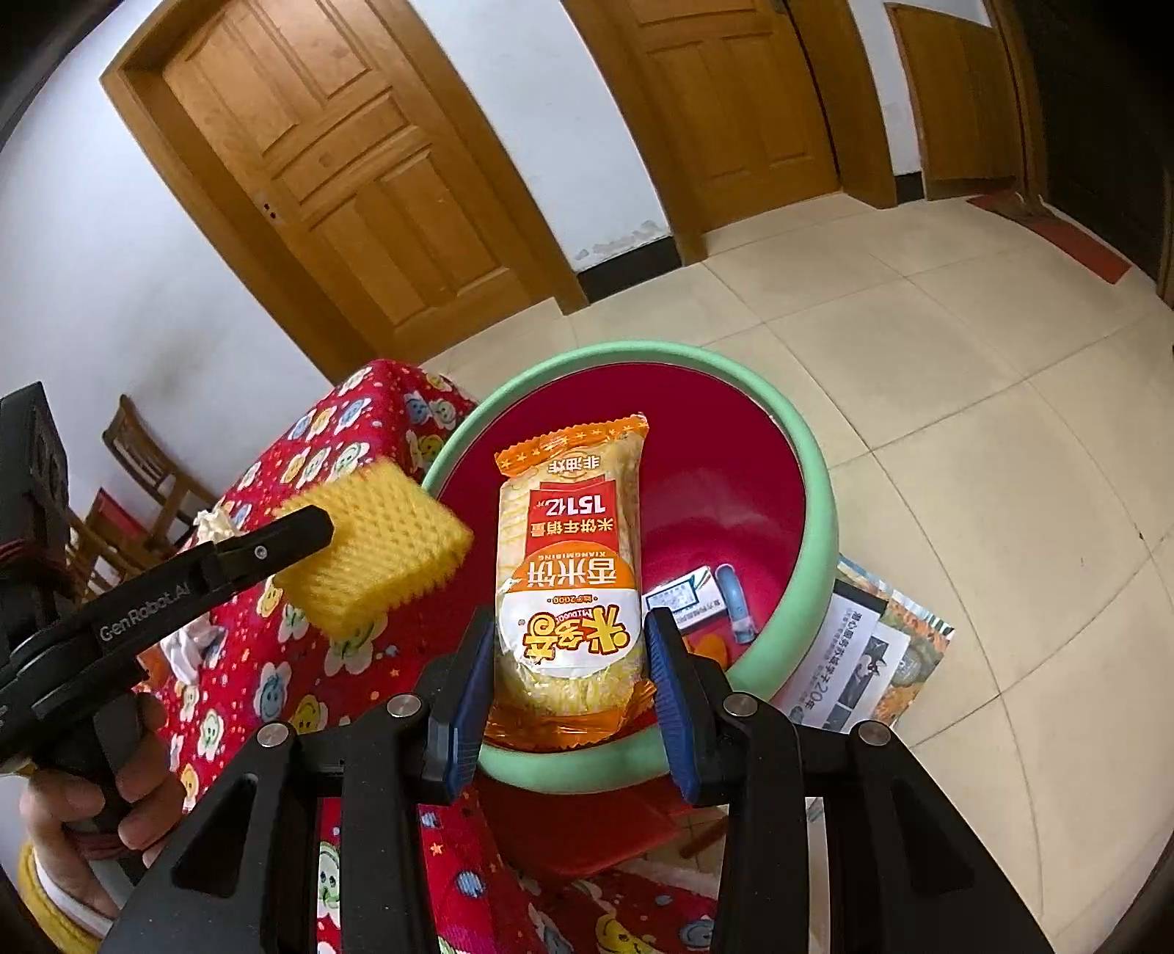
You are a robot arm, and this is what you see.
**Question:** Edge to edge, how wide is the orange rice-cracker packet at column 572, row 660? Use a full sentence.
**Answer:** The real width of the orange rice-cracker packet at column 572, row 660 is roughly 4 centimetres.

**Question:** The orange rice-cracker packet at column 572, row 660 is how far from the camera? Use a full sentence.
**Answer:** From the viewpoint of this photo, the orange rice-cracker packet at column 572, row 660 is 10 centimetres away.

